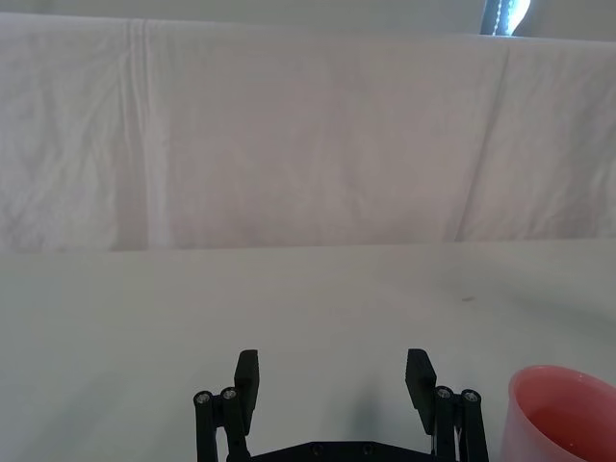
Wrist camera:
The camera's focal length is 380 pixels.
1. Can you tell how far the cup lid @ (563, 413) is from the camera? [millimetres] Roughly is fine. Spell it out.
Two hundred forty-four millimetres
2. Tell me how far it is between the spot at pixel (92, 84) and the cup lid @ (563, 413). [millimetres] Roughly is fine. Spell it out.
Five hundred ninety-three millimetres
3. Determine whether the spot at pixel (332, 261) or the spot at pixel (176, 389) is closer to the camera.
The spot at pixel (176, 389)
